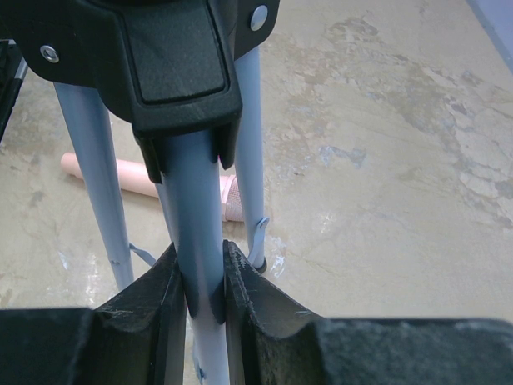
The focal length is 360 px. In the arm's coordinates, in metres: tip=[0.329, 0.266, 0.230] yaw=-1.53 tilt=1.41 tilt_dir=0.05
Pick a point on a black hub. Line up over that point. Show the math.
Black hub: pixel (181, 67)
Where the gripper would land: (203, 268)
Offset right in the image ≈ -0.001 m
Offset up in the image ≈ 0.004 m
Image right, in the arm's axes = (cos(yaw), sin(yaw)) = (cos(-1.53), sin(-1.53)) = (0.041, -0.999)
Image up, in the arm's axes = (-sin(yaw), cos(yaw)) = (0.999, 0.041)
Move = offset right * image right + offset up * image up = -0.001 * (0.041, -0.999) + 0.004 * (0.999, 0.041) = (0.004, 0.001) m
Target = tip + move = (0.329, 0.266) + (0.004, 0.001) = (0.333, 0.267) m
Distance to move = sqrt(0.004^2 + 0.001^2) = 0.004 m
Lined up already (within 0.02 m)? 0.004 < 0.02, so yes
